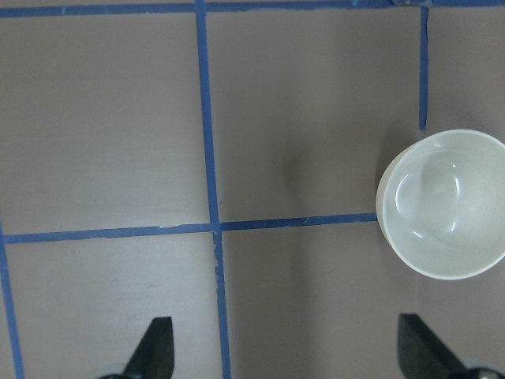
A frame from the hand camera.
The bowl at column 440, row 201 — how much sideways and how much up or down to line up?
right: 0.20 m / up: 0.01 m
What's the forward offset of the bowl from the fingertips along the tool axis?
0.27 m
